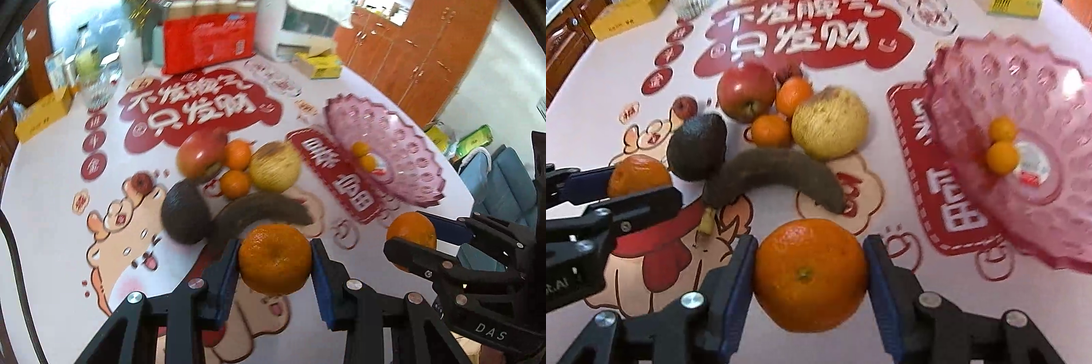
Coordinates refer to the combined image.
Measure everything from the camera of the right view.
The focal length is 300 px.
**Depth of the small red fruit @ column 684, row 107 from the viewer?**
33.1 cm, roughly.

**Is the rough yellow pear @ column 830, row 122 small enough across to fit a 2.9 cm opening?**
No.

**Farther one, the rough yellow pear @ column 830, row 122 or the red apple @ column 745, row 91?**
The red apple sits farther back.

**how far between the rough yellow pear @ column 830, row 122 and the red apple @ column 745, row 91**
Somewhere around 9.8 cm.

